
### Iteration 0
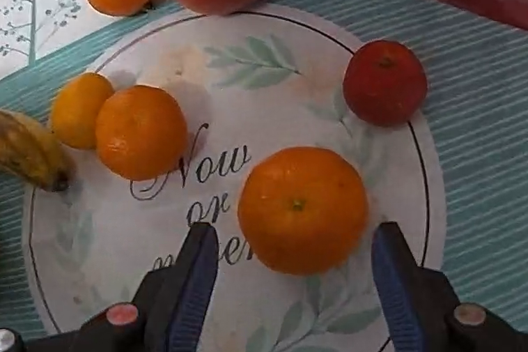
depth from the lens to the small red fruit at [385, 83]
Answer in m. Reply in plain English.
Roughly 0.154 m.

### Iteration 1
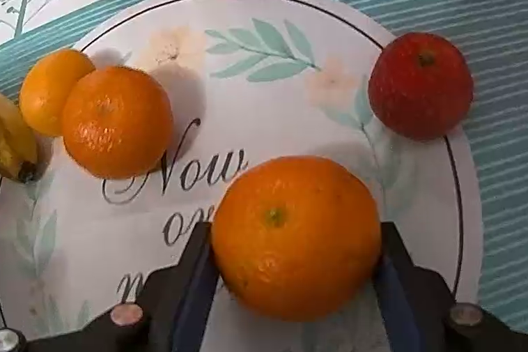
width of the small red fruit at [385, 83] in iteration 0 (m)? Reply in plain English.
I'd put it at 0.032 m.
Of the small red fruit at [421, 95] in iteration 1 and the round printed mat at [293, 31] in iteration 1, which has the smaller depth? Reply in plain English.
The small red fruit is nearer the lens.
